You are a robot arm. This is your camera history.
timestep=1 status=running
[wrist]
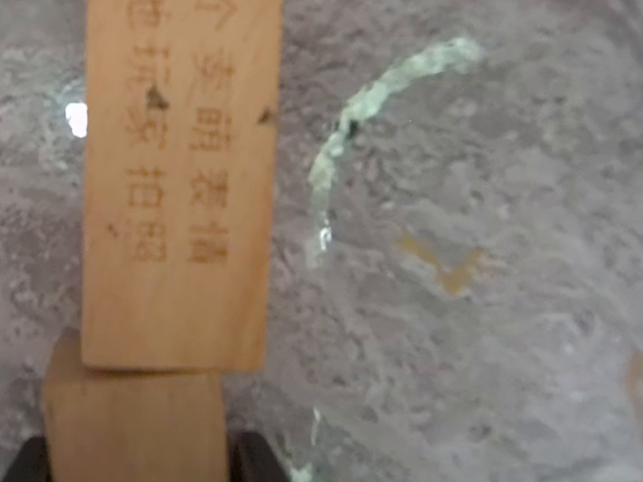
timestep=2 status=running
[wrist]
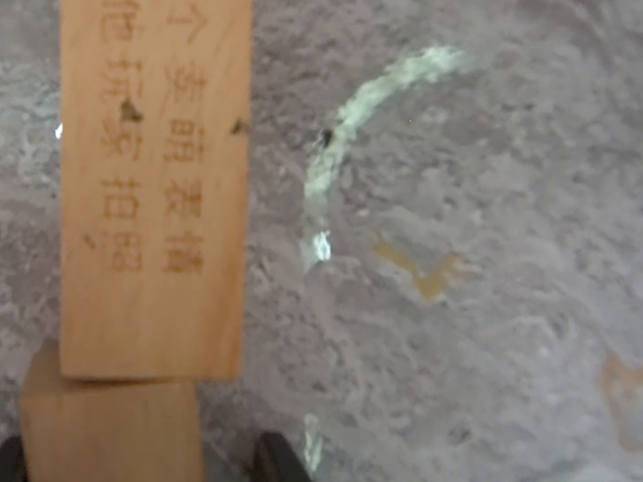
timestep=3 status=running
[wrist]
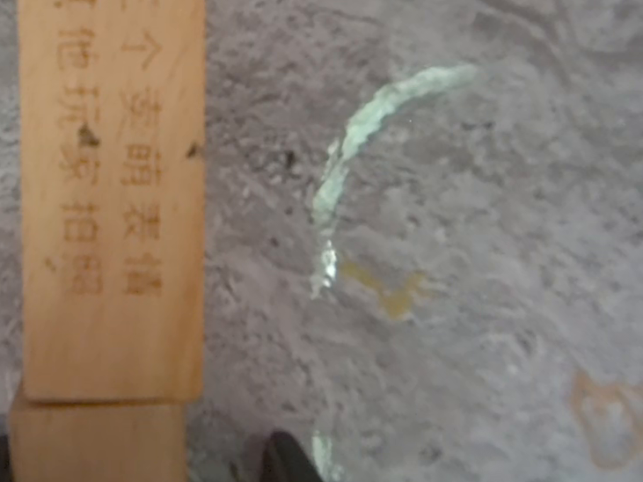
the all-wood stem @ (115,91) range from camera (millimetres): 72
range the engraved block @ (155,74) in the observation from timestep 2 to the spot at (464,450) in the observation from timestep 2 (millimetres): 79
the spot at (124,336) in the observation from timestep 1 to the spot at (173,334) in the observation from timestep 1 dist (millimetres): 7
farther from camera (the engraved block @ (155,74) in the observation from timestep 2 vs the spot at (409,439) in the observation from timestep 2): spot at (409,439) in the observation from timestep 2
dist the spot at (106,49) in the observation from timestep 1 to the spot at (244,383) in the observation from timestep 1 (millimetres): 56
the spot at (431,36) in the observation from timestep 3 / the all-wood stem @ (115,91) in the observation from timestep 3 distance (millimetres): 51
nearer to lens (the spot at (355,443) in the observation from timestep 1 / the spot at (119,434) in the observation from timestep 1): spot at (119,434) in the observation from timestep 1
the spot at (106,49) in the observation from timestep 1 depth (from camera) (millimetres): 68
